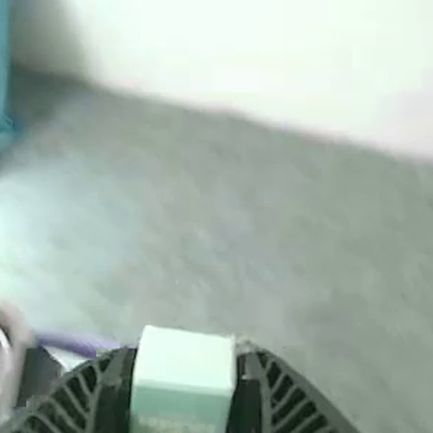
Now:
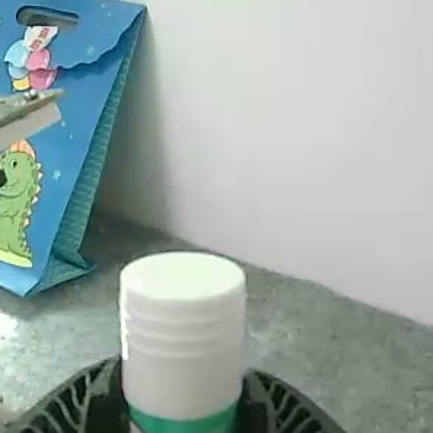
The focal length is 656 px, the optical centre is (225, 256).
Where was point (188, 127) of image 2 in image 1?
out of view
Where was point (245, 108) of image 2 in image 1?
out of view
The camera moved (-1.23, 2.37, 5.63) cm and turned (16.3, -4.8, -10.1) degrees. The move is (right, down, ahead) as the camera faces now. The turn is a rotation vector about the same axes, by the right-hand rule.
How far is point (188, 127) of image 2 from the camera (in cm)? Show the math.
Same point in image 1: out of view, so can't triangulate
Estimated depth ~ 59.7 cm
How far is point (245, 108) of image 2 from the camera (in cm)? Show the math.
Same point in image 1: out of view, so can't triangulate
Estimated depth ~ 54.8 cm
